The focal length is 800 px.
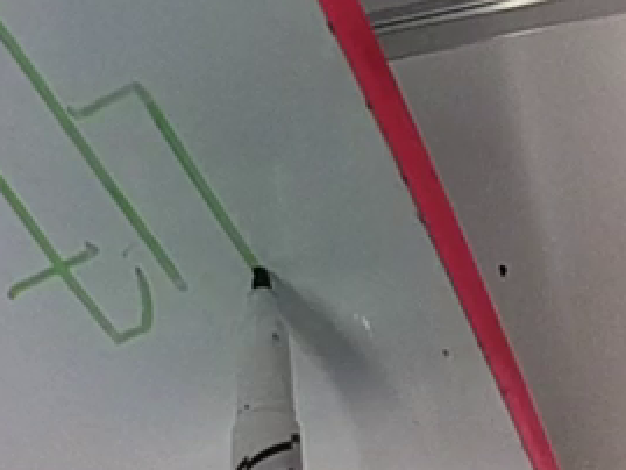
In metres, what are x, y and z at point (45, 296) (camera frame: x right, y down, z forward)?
(-0.049, 0.012, 0.144)

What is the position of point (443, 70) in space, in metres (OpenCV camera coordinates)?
(0.070, -0.086, 0.417)

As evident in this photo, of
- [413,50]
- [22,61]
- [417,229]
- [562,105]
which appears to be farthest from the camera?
[413,50]

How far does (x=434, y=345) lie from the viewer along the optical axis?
15.7cm

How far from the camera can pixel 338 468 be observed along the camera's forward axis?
17.6 cm

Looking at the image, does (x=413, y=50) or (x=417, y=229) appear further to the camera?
(x=413, y=50)

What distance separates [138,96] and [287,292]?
0.151 feet

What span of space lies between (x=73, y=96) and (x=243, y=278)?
0.147 feet

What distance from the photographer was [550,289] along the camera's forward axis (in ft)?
1.116

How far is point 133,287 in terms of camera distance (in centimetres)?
14.4

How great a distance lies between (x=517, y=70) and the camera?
0.402m

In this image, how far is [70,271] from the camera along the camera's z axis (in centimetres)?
14.1

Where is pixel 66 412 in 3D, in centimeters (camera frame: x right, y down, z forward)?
(-5.1, 3.8, 16.0)

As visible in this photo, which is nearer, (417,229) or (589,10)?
(417,229)

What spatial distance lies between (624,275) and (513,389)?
0.617ft

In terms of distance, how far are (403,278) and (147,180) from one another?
0.050 m

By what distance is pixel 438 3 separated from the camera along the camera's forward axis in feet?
1.490

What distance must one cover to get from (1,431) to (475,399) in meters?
0.102

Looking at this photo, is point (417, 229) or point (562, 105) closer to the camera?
point (417, 229)

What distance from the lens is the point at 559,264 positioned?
344mm

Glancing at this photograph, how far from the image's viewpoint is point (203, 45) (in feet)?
0.390

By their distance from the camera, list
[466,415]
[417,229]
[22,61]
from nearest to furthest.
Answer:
[22,61] < [417,229] < [466,415]

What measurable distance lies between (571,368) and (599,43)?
175mm
